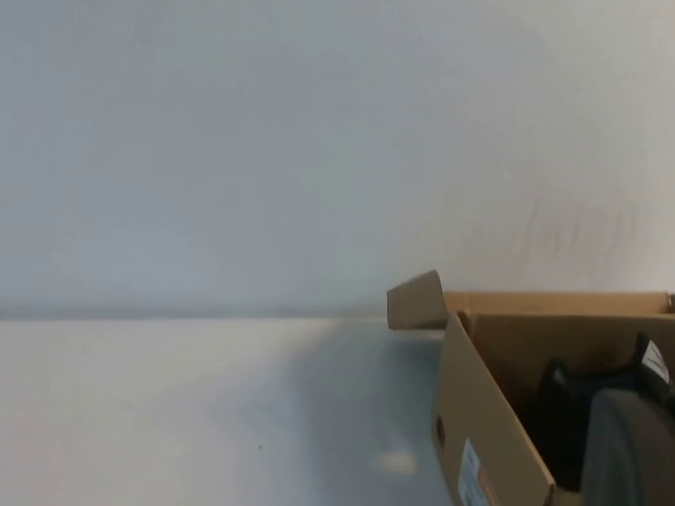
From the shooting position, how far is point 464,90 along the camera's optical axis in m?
0.738

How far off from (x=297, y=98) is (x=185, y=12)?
0.392 feet

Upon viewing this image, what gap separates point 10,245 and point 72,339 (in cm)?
10.4

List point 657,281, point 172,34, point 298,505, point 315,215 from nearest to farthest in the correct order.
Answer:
point 298,505 < point 172,34 < point 315,215 < point 657,281

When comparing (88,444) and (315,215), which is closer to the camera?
(88,444)

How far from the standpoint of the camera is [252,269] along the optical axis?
798mm

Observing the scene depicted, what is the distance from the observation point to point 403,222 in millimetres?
802

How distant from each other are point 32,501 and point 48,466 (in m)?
0.038

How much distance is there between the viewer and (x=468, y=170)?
0.783 metres

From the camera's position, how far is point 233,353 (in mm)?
761

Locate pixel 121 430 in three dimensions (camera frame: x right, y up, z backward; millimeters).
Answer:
(-176, -146, -638)

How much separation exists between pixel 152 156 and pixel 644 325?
1.496ft

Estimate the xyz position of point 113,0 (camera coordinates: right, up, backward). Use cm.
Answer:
(-17.8, 20.1, -64.3)

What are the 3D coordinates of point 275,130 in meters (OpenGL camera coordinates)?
(-0.057, 0.113, -0.726)

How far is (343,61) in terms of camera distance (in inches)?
27.70

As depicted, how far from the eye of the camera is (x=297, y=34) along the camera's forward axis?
2.242ft

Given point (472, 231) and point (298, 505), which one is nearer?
point (298, 505)

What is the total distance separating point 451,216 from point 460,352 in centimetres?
25.7

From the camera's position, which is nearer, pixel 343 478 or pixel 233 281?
pixel 343 478

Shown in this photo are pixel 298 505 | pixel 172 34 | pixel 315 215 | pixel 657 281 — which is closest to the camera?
pixel 298 505

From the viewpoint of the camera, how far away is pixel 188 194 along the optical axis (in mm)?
744

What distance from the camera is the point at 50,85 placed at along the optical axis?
66.8cm

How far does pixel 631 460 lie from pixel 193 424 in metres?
0.602
